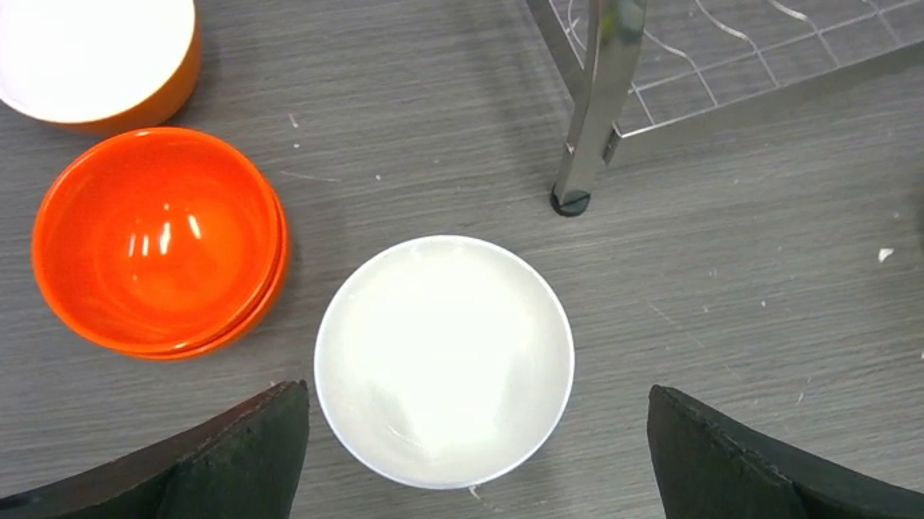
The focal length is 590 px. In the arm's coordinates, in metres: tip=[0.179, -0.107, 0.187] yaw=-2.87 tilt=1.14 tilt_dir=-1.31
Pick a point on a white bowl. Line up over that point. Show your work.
White bowl: at (445, 347)
Going straight down, the gripper lands at: (472, 442)
Error right in the image ≈ -0.014 m
Error up in the image ≈ 0.050 m
Image right, in the arm's axes = (cos(yaw), sin(yaw)) = (cos(-2.87), sin(-2.87)) = (-0.963, -0.268)
Image up, in the arm's axes = (-sin(yaw), cos(yaw)) = (0.268, -0.963)
Move = error right × image right + error up × image up = -0.014 × (-0.963, -0.268) + 0.050 × (0.268, -0.963) = (0.027, -0.044) m
Target = tip + move = (0.179, -0.107) + (0.027, -0.044) = (0.206, -0.151) m
Distance to move = √(0.027² + (-0.044)²) = 0.052 m
Lined up to begin with (within 0.02 m)? 0.052 ≥ 0.02, so no
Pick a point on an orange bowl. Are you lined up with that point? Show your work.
Orange bowl: at (156, 243)
Going straight down, the gripper lands at: (472, 442)
Error right in the image ≈ -0.162 m
Error up in the image ≈ 0.099 m
Image right, in the arm's axes = (cos(yaw), sin(yaw)) = (cos(-2.87), sin(-2.87)) = (-0.963, -0.268)
Image up, in the arm's axes = (-sin(yaw), cos(yaw)) = (0.268, -0.963)
Move = error right × image right + error up × image up = -0.162 × (-0.963, -0.268) + 0.099 × (0.268, -0.963) = (0.183, -0.052) m
Target = tip + move = (0.179, -0.107) + (0.183, -0.052) = (0.362, -0.159) m
Distance to move = √(0.183² + (-0.052)²) = 0.190 m
Lined up (within 0.02 m)? 0.190 ≥ 0.02, so no
